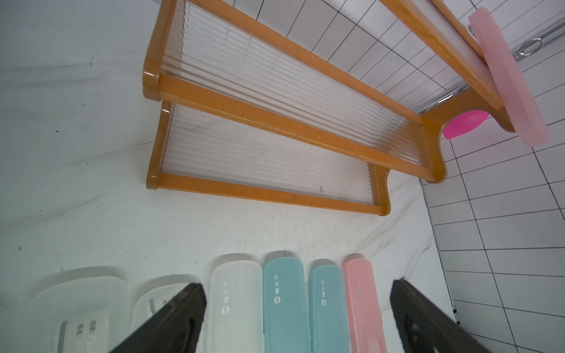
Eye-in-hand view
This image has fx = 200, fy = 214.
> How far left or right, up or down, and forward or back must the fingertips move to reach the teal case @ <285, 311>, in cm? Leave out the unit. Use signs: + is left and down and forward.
0.8, 24.0, 13.1
